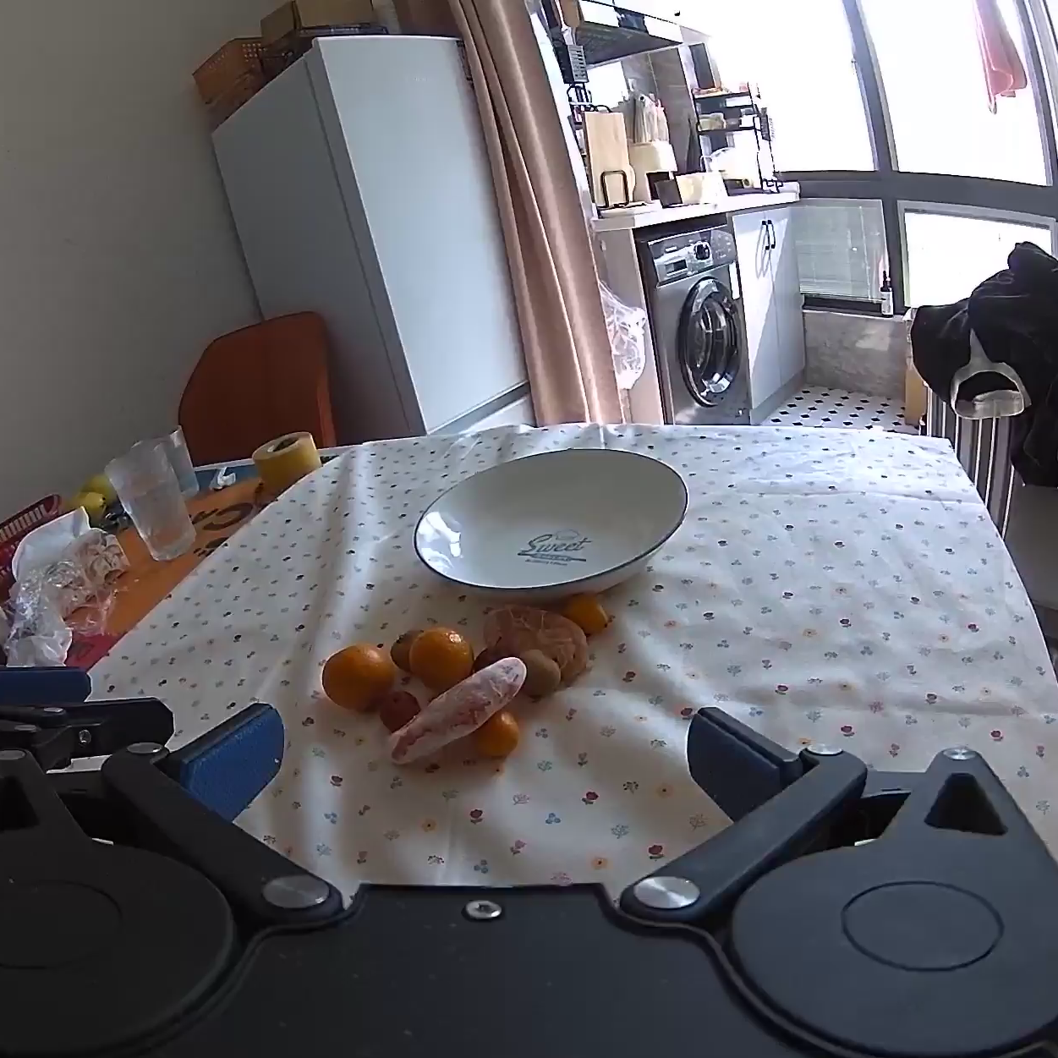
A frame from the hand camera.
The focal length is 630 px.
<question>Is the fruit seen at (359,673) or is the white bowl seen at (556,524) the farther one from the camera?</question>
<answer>white bowl</answer>
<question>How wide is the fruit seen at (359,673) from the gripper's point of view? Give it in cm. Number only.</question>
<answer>4.3</answer>
